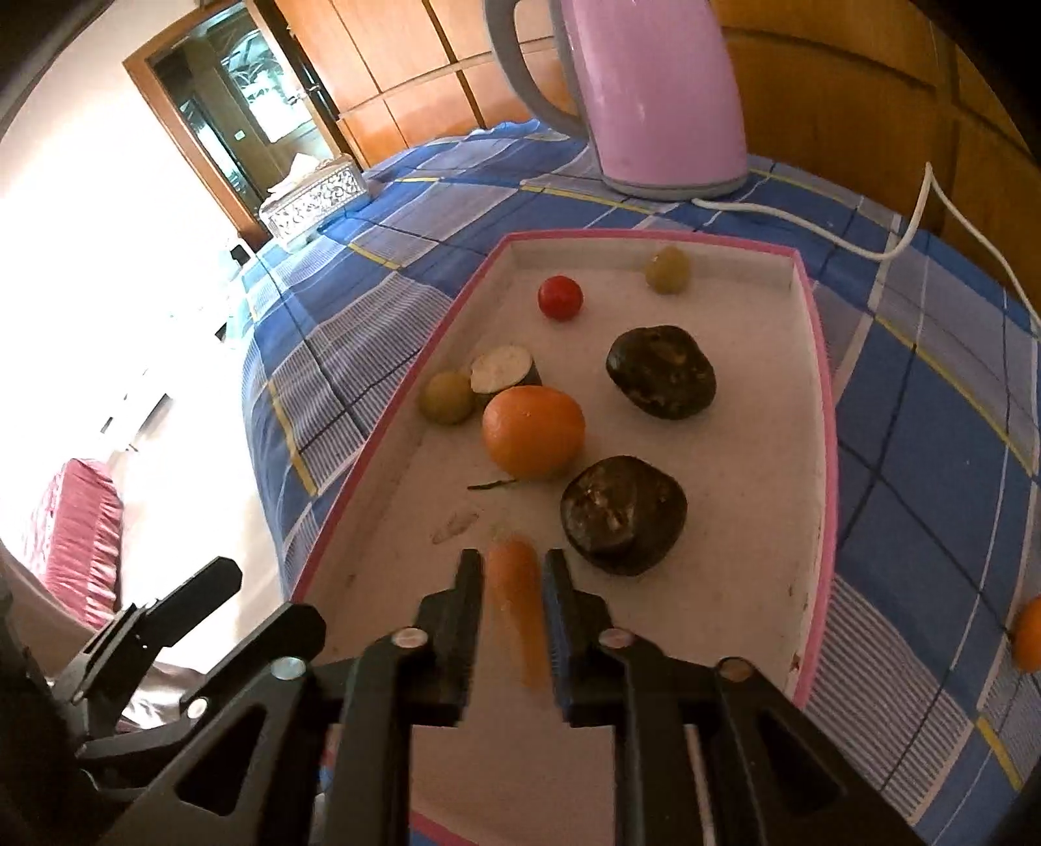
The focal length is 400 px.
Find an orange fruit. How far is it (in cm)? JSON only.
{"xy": [533, 427], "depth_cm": 14.8}
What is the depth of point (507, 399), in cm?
15.7
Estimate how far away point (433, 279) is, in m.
0.298
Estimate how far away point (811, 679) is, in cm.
7.9
